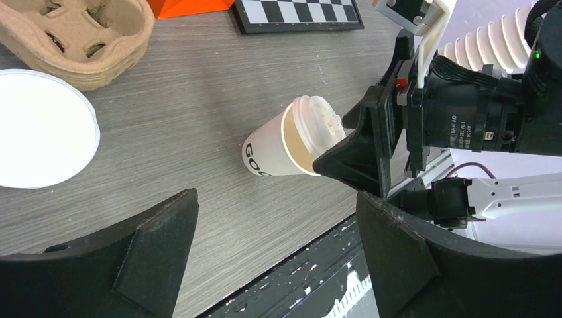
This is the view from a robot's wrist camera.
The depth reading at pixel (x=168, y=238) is 0.11 m.
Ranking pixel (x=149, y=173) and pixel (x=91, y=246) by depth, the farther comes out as pixel (x=149, y=173).
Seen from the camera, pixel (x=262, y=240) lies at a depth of 0.39 m.
